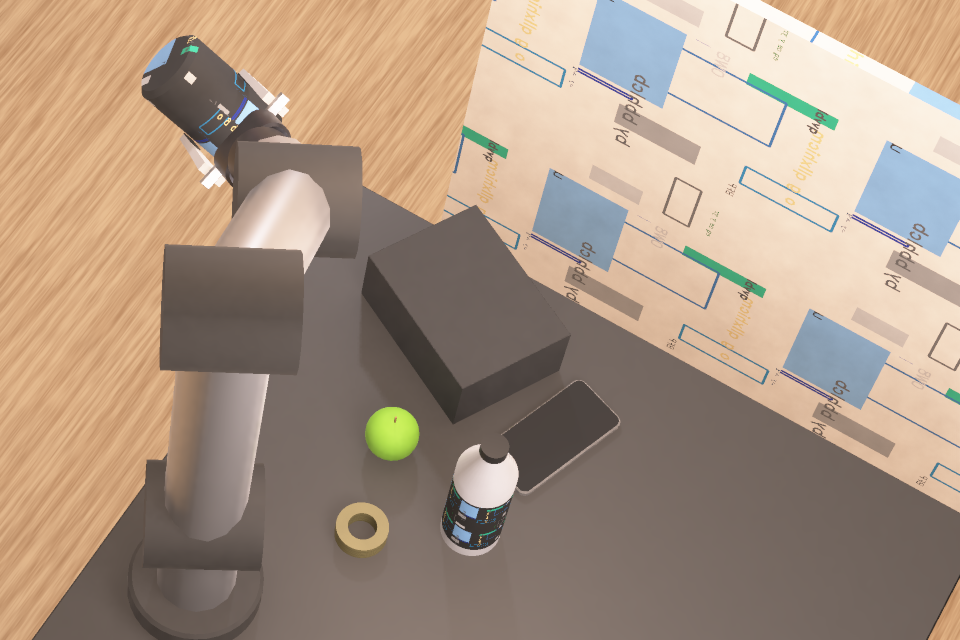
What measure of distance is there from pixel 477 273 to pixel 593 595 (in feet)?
1.26

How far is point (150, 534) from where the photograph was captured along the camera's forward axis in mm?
2799

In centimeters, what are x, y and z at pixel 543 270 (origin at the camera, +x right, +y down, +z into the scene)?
(8.8, -6.8, 389.2)

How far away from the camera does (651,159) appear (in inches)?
140.80

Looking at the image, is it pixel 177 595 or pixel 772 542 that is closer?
pixel 177 595

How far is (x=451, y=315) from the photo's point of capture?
3.13 m

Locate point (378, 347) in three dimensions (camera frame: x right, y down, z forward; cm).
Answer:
(-11.5, 3.1, 319.0)

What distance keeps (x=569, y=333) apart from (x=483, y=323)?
9.7 cm

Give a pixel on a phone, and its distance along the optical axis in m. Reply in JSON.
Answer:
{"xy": [558, 434], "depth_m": 3.155}

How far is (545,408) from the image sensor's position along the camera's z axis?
3.17 meters

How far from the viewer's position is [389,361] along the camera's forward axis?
10.442 feet

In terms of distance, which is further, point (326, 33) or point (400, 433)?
point (326, 33)

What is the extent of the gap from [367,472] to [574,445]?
23.5 cm

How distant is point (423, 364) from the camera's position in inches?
124.04

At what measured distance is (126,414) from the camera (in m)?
3.97

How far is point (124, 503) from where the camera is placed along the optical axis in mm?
3896

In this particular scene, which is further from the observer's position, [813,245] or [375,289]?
[813,245]

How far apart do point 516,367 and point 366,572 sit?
0.28m
